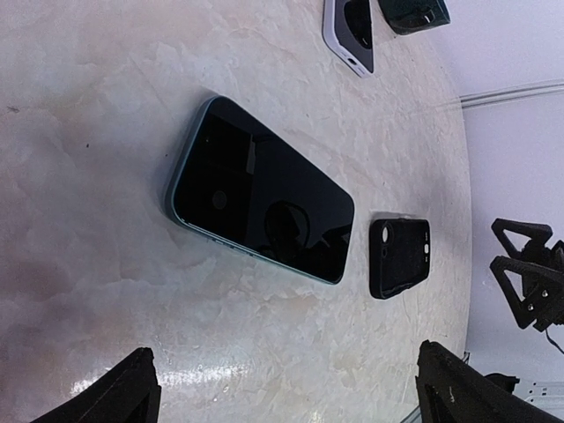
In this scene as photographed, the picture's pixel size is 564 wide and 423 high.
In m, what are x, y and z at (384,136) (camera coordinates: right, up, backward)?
(0.110, 0.082, -0.318)

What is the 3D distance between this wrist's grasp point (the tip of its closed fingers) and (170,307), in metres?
0.069

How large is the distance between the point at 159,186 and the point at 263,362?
120mm

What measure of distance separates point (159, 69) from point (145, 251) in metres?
0.090

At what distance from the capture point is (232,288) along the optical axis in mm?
164

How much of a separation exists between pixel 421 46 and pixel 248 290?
57.9 cm

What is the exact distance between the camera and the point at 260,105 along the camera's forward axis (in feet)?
0.615

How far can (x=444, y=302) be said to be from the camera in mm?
470

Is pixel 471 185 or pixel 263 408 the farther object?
pixel 471 185

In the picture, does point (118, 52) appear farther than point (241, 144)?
No

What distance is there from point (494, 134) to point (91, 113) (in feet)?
3.145

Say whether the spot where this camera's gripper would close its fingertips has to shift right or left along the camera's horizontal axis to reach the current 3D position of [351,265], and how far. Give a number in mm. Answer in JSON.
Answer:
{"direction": "right", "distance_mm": 55}

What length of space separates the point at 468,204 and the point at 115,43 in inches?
30.46

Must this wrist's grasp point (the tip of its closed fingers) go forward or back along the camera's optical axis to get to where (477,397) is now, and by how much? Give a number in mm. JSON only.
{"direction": "back", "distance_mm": 37}

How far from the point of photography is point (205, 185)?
145 mm

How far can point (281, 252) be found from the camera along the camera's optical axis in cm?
18.1

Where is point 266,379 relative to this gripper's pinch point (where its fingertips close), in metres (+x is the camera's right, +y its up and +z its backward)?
(-0.011, -0.054, -0.082)

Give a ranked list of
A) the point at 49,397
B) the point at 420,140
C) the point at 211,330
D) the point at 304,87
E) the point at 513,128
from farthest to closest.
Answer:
the point at 513,128 > the point at 420,140 > the point at 304,87 > the point at 211,330 > the point at 49,397

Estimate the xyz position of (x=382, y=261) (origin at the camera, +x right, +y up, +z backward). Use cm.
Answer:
(9.4, -4.6, -28.0)

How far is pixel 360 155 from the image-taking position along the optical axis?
274 mm

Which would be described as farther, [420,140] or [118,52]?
[420,140]

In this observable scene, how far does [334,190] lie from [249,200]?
0.267ft

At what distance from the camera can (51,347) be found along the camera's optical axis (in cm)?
9.4

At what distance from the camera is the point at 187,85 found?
0.150 m

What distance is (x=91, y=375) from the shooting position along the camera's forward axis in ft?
0.340

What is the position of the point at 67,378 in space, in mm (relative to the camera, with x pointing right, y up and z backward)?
(-90, -70, -96)

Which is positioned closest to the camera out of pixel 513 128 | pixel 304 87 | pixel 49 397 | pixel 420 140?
pixel 49 397
